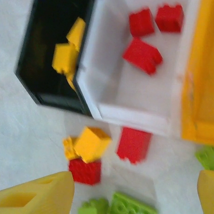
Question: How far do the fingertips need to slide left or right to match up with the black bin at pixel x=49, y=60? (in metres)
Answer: 0.140 metres left.

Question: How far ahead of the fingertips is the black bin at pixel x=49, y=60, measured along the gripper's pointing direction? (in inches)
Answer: ~9.4 inches.

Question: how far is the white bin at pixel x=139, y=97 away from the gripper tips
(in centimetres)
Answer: ~17.9 centimetres.

